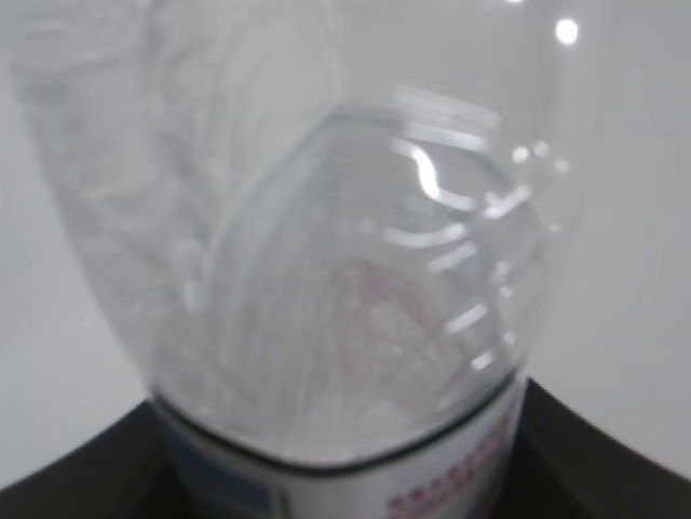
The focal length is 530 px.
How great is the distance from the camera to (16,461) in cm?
35.3

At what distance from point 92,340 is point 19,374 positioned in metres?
0.051

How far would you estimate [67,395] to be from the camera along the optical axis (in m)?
0.389

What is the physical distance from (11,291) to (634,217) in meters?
0.387

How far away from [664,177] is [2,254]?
40.3cm

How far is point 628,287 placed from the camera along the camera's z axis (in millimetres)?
297

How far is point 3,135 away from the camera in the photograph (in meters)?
0.337

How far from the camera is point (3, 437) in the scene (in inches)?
13.49

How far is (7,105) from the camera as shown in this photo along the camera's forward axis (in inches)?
13.11

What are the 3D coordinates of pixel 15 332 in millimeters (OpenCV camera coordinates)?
(-219, 61, 353)

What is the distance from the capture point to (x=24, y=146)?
1.128 ft

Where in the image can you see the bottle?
(346, 271)

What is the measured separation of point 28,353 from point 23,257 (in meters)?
0.065

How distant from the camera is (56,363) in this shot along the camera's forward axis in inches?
15.18

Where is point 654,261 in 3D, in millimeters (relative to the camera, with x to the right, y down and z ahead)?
(170, 12, 296)
